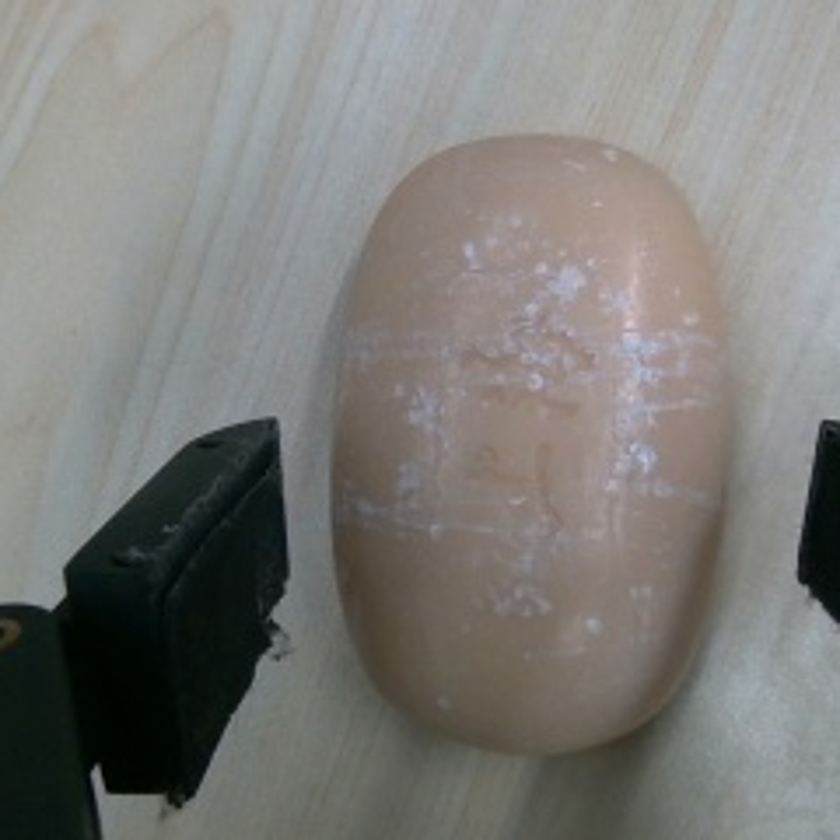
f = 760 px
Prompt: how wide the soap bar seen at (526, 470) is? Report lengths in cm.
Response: 5.5 centimetres

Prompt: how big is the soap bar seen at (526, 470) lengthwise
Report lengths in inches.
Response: 3.5 inches

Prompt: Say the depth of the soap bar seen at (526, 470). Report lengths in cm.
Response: 10.3 centimetres

